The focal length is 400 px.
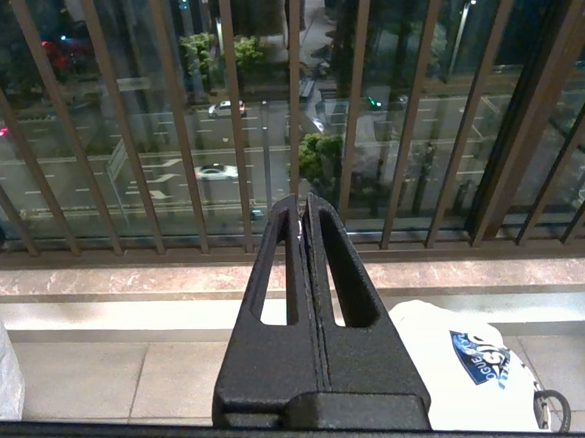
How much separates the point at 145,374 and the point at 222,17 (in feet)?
3.439

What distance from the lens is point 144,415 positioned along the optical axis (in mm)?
1123

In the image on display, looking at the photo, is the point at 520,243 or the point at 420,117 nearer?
the point at 420,117

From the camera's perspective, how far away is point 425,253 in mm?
1163

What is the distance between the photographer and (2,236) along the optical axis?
1149 mm

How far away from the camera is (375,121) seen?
910 mm

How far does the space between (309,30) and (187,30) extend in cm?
23.3

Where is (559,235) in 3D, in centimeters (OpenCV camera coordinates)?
(75.8, 4.8, 117.1)

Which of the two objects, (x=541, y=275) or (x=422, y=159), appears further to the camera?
(x=541, y=275)

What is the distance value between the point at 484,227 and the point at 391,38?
1.988 feet

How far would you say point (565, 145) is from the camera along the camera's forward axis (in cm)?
96.6

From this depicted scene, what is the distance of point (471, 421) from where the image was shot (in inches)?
29.87

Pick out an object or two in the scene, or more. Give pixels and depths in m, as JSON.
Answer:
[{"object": "dark railing", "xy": [234, 122], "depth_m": 0.884}, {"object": "garment", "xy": [442, 365], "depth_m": 0.823}]

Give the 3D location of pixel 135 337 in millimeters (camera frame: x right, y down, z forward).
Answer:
(-522, 395, 1273)

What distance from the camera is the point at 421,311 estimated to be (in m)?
0.915

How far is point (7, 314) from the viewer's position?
3.877 ft

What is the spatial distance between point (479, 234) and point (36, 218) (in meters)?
1.273

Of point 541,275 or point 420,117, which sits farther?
point 541,275
